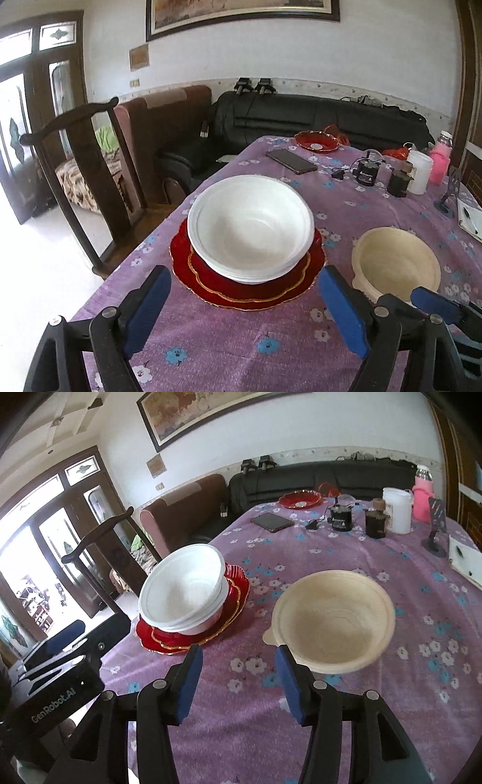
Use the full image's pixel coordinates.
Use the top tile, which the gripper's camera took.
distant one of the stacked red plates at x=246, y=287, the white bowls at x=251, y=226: white bowls
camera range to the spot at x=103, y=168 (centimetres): 65.7
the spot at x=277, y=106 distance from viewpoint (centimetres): 153.5
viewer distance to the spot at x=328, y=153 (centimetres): 66.0
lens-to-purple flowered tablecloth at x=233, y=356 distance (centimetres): 17.9
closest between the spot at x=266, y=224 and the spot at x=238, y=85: spot at x=266, y=224
